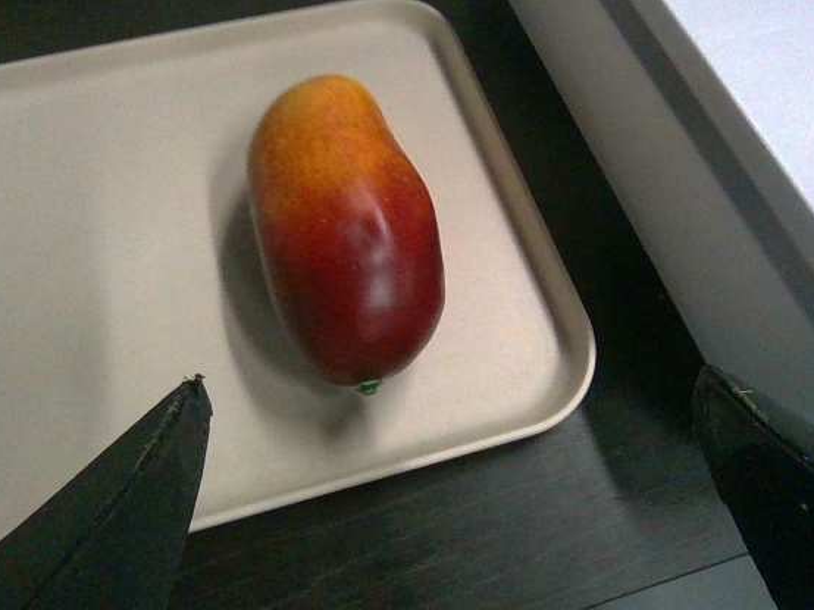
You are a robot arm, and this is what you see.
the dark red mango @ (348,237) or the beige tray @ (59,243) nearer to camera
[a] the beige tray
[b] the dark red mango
[b]
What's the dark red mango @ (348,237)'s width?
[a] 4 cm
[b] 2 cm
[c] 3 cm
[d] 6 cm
[d]
